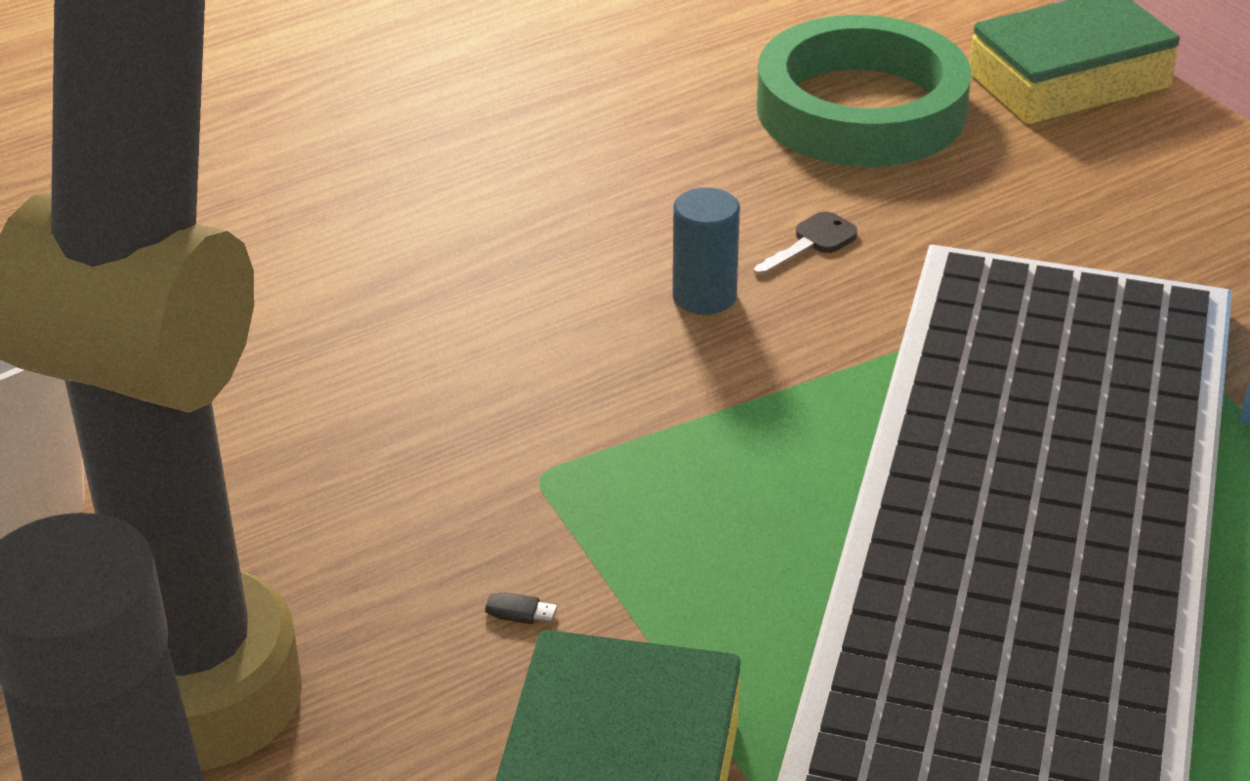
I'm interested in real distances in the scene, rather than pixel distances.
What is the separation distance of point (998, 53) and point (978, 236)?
0.12 meters

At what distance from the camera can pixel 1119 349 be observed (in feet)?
2.81

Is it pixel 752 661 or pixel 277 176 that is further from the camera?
pixel 277 176

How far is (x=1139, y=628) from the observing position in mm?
736

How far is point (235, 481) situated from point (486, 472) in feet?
0.32

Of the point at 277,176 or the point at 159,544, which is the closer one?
the point at 159,544

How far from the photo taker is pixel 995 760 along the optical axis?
0.69 metres

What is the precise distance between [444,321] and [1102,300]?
28.0cm

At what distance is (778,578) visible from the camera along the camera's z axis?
0.78 meters

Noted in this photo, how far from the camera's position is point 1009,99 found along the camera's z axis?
3.365ft

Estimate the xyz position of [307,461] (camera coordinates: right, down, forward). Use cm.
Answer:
(-12.6, 2.8, 83.0)

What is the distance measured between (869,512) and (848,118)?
26.1 cm

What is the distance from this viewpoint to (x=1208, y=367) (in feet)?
2.79

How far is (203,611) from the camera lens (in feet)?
2.23

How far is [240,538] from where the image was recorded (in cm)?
79.6

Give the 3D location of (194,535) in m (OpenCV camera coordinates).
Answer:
(-0.136, 0.046, 0.661)

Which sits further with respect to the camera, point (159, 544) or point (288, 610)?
point (288, 610)
